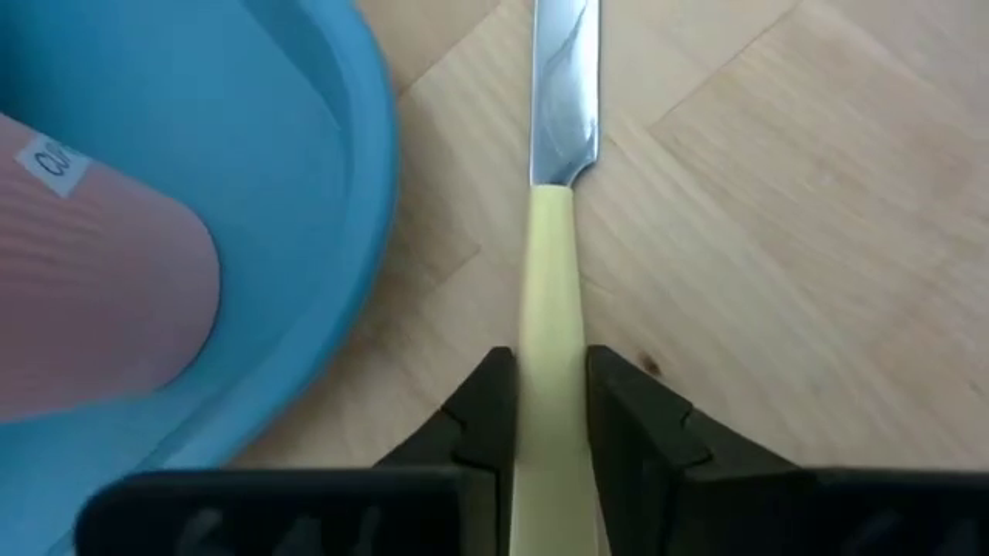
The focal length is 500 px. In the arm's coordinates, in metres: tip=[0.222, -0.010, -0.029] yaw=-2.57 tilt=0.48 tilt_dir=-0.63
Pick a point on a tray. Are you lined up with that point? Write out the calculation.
Tray: at (334, 125)
Spot straight below the gripper: (544, 367)
Gap right in the picture ≈ -0.053 m
Gap up in the picture ≈ 0.059 m
Picture right, in the arm's axes = (cos(yaw), sin(yaw)) = (cos(-2.57), sin(-2.57)) = (-0.841, -0.541)
Picture up, in the arm's axes = (-sin(yaw), cos(yaw)) = (0.541, -0.841)
Move = gap right × picture right + gap up × picture up = -0.053 × (-0.841, -0.541) + 0.059 × (0.541, -0.841) = (0.076, -0.021) m
Goal = tip + move = (0.222, -0.010) + (0.076, -0.021) = (0.298, -0.031) m
Length of the move = √(0.076² + (-0.021)²) = 0.079 m
Lined up (within 0.02 m)? 0.079 ≥ 0.02, so no
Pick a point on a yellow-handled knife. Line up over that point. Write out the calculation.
Yellow-handled knife: at (552, 232)
Spot straight below the gripper: (544, 367)
Gap right in the picture ≈ 0.003 m
Gap up in the picture ≈ 0.028 m
Picture right, in the arm's axes = (cos(yaw), sin(yaw)) = (cos(-2.57), sin(-2.57)) = (-0.841, -0.541)
Picture up, in the arm's axes = (-sin(yaw), cos(yaw)) = (0.541, -0.841)
Move = gap right × picture right + gap up × picture up = 0.003 × (-0.841, -0.541) + 0.028 × (0.541, -0.841) = (0.013, -0.025) m
Goal = tip + move = (0.222, -0.010) + (0.013, -0.025) = (0.235, -0.035) m
Length of the move = √(0.013² + (-0.025)²) = 0.028 m
Already lined up (within 0.02 m)? 0.028 ≥ 0.02, so no
